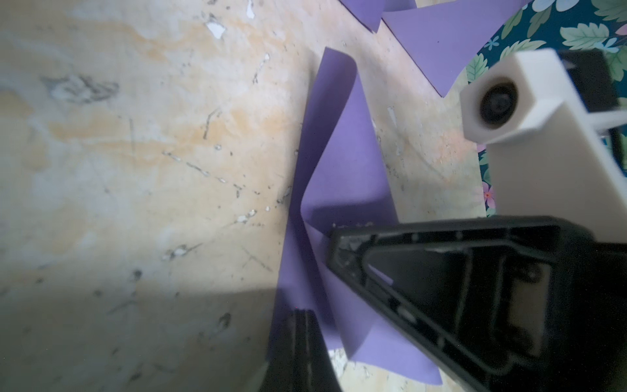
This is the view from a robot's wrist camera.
Query: The paper located at x=340, y=188 — left of the gripper or not?
Options: No | Yes
Result: No
Query: Is the paper located at x=340, y=188 still farther away than 10 mm along the line the tool tip is pointing?
Options: No | Yes
Result: Yes
Query: Up or down, in the image from the gripper's camera, to point the fingers at the paper located at x=340, y=188?
Options: down | up
Result: up
